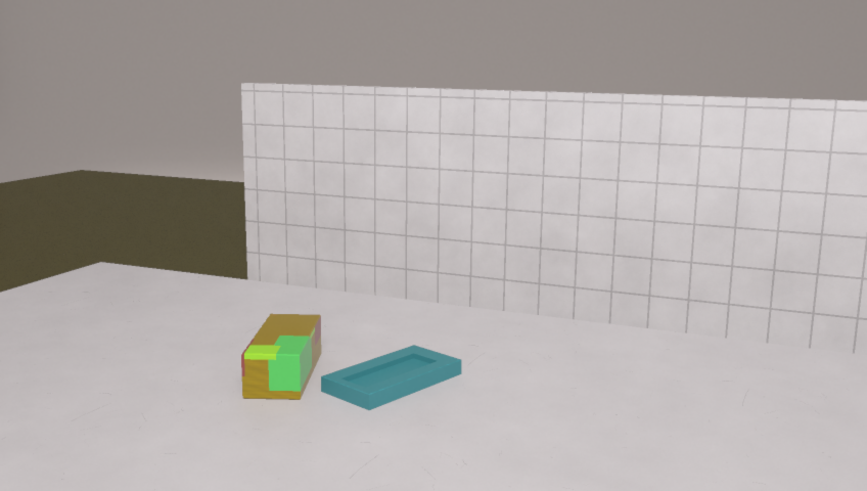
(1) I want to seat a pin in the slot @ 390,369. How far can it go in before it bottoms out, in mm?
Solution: 4
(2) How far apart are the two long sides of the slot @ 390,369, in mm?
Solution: 24
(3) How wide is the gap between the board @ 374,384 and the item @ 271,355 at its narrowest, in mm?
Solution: 11
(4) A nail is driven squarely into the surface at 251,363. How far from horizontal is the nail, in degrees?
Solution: 0
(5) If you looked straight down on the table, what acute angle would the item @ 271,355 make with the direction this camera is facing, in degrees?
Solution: 1
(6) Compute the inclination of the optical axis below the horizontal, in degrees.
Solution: 12
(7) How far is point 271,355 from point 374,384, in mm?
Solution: 74
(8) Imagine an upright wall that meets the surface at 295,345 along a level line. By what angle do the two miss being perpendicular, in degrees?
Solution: 0
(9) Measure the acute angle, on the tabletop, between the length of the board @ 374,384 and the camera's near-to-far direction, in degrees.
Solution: 42
